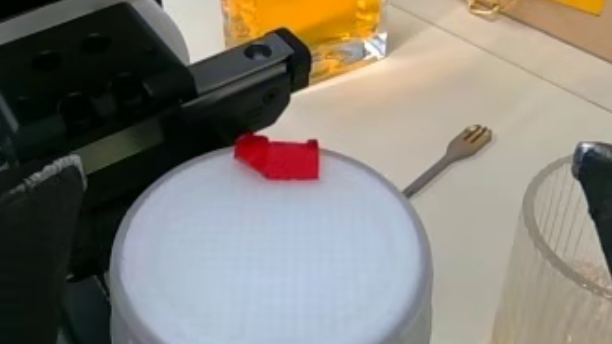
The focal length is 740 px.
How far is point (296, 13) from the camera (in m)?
0.409
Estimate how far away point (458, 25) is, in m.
0.481
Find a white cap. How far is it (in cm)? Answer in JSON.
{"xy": [270, 302], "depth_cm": 9.0}
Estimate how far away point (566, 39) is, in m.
0.452
